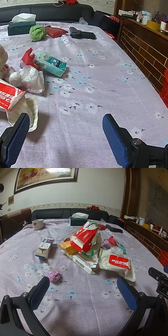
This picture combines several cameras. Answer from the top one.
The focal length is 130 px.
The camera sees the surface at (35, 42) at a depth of 17.9 inches.
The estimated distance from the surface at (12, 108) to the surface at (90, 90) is 6.5 inches.
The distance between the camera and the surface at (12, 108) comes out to 5.9 inches.
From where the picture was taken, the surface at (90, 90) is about 10.8 inches away.
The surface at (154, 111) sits 9.5 inches from the camera.
